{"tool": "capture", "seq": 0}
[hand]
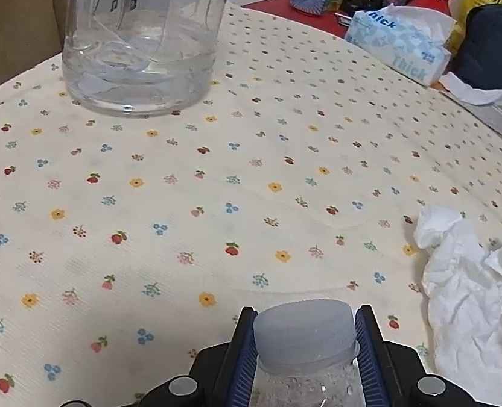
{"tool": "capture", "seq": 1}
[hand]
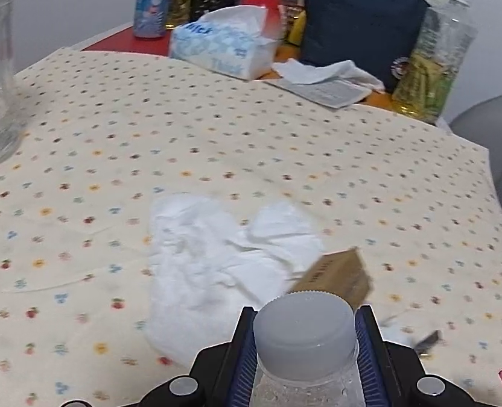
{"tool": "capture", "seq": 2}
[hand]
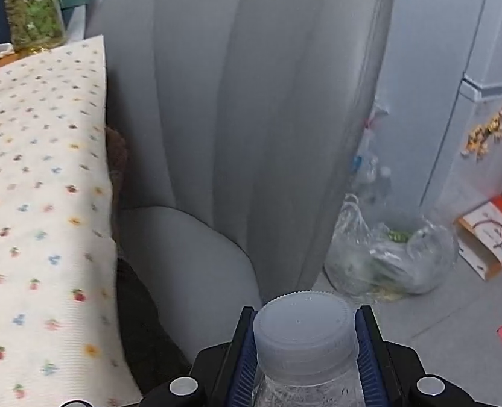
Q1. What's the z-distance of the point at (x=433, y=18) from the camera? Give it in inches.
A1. I'd estimate 28.4 inches.

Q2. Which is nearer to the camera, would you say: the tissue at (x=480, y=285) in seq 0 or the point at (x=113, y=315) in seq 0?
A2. The nearer one is the point at (x=113, y=315) in seq 0.

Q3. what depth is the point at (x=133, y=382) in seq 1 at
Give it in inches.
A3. Around 6.8 inches.

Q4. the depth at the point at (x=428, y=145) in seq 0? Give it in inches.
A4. Roughly 12.7 inches from the viewpoint.

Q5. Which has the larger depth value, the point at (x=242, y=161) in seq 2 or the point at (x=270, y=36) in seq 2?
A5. The point at (x=242, y=161) in seq 2 sits farther back.

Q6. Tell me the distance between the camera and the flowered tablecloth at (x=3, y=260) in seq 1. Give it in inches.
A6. Depth: 8.3 inches.

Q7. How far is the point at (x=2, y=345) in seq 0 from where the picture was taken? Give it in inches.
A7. Depth: 4.7 inches.

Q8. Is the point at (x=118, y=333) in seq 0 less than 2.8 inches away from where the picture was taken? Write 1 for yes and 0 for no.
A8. 0

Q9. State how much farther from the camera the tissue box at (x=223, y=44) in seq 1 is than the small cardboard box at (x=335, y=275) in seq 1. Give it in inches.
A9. Around 11.1 inches deeper.

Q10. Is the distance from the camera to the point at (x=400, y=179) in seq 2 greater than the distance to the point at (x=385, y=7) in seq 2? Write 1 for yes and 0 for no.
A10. 1

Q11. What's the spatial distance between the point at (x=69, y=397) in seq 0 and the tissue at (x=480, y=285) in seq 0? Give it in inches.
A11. They're about 8.2 inches apart.

